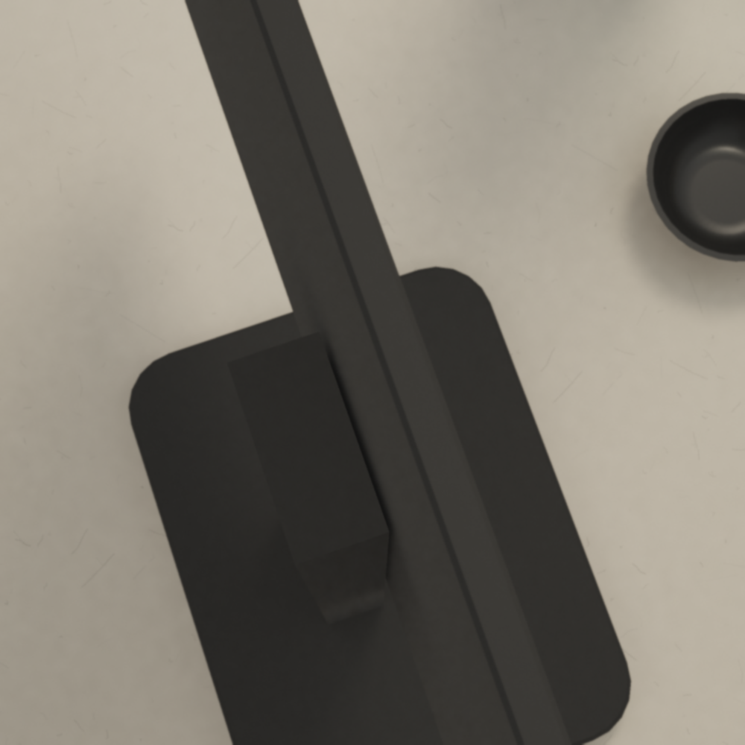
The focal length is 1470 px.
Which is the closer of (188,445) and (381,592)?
(381,592)

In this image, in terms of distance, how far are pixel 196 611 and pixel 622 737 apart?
0.190m

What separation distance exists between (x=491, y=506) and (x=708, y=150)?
198 mm

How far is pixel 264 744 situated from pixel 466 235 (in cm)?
24.5

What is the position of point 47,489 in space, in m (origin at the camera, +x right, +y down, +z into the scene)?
(-0.145, 0.052, 0.654)

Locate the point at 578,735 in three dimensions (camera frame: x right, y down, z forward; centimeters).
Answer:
(8.7, 15.3, 62.0)

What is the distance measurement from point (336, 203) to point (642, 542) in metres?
0.433

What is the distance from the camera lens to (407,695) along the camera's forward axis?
2.048ft

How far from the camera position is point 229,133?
69.2 cm

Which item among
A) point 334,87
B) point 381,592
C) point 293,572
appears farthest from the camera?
point 334,87

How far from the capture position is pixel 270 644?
0.629 metres

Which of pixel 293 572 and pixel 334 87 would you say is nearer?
pixel 293 572

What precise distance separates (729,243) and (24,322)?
0.324m

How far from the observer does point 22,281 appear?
2.217ft

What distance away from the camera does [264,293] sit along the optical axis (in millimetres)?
674

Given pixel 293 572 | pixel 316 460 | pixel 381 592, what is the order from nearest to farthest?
pixel 316 460 → pixel 381 592 → pixel 293 572

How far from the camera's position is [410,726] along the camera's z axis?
2.038 feet

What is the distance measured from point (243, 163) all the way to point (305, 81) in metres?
0.310

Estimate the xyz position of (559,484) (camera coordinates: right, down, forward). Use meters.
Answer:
(0.083, 0.050, 0.654)

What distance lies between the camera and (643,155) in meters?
0.689

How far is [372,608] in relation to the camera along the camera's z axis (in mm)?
625

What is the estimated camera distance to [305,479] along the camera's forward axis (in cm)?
37.2

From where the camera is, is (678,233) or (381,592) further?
(678,233)
